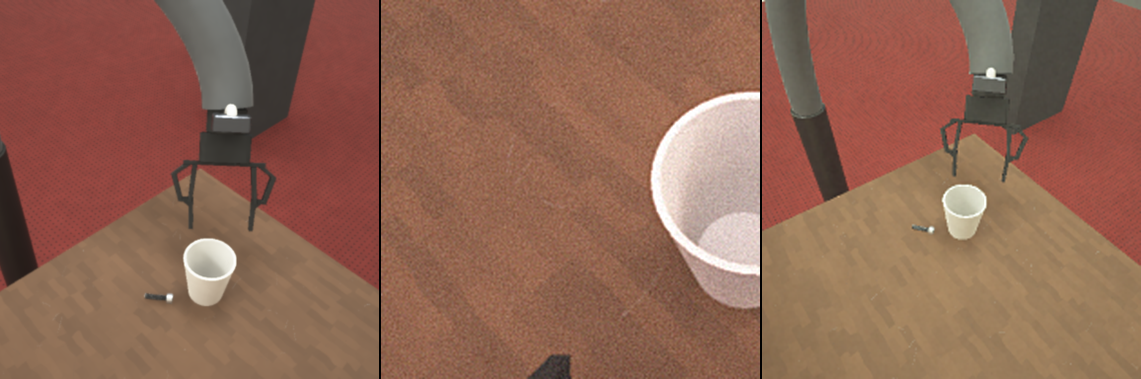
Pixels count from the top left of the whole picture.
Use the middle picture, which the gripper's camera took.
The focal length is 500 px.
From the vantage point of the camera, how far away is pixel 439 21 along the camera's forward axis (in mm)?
386

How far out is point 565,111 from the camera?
1.061ft

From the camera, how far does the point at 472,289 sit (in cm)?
27.9

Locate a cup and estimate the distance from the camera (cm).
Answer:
(755,193), 24.0 cm

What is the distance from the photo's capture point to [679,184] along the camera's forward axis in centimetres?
21.2

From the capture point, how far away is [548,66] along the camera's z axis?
345mm
